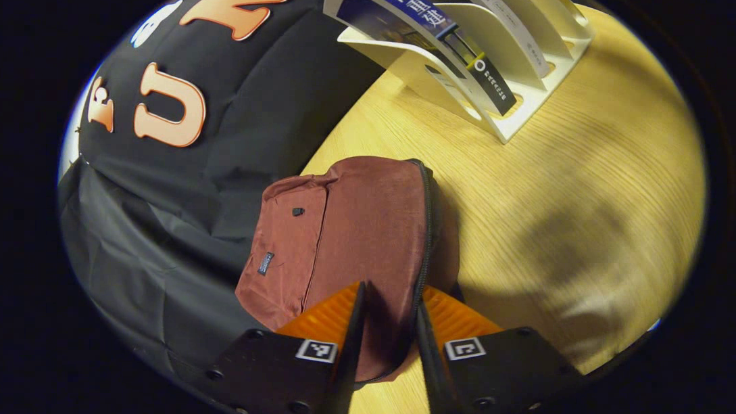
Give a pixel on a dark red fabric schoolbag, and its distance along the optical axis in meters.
(347, 240), 0.204 m
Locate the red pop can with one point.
No red pop can visible.
